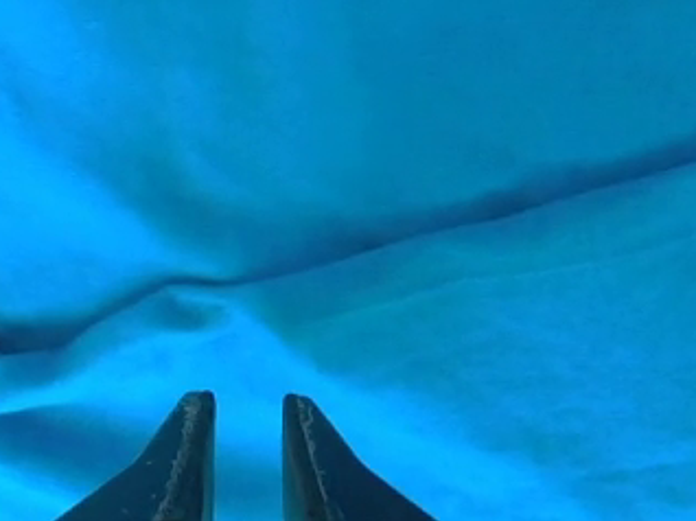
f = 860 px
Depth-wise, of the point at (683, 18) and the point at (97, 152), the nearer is the point at (683, 18).
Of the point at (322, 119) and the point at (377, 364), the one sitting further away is the point at (377, 364).
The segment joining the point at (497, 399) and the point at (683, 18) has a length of 7.3 cm.
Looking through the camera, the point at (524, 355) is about 15.8 cm away.
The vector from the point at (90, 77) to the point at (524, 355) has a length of 9.1 cm.
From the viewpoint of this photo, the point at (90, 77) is 14.6 cm away.
